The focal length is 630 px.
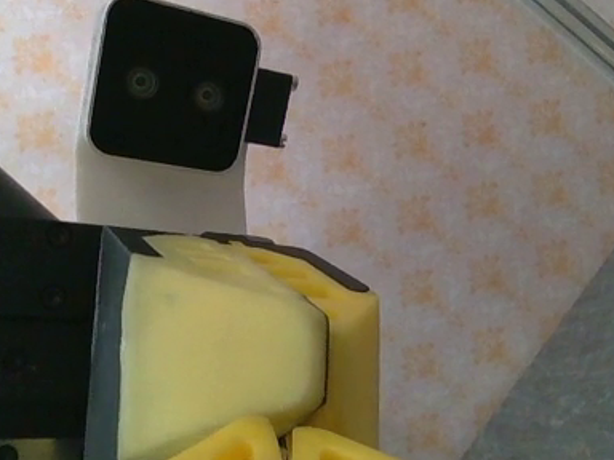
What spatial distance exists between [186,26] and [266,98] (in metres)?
0.033

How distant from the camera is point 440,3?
810 mm

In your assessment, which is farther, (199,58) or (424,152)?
(424,152)

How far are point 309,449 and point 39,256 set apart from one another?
0.096 m

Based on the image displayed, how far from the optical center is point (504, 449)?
0.702m

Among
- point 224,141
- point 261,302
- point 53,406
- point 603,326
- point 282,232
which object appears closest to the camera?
point 261,302

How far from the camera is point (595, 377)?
652mm

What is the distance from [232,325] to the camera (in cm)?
9.7

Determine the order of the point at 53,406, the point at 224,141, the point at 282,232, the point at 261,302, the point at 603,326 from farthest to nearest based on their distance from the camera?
the point at 282,232, the point at 603,326, the point at 224,141, the point at 53,406, the point at 261,302

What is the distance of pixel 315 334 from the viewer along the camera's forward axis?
3.63 inches

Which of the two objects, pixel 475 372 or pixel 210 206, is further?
pixel 475 372

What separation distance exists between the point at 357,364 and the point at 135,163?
9.7 cm

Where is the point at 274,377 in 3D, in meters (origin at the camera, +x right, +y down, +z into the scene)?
(-0.005, 0.022, 0.093)

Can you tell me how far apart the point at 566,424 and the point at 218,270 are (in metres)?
0.631

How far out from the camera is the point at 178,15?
0.522ft

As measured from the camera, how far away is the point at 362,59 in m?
0.799

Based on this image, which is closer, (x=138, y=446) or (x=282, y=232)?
(x=138, y=446)

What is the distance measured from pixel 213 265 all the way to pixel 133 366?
0.023 metres

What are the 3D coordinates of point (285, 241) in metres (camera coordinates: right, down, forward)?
(-0.028, 0.015, 0.789)

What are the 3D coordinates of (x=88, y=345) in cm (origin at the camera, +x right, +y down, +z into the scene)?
(-5.4, 2.8, 15.2)

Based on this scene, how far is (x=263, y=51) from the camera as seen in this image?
784 mm

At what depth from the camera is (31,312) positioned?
148mm
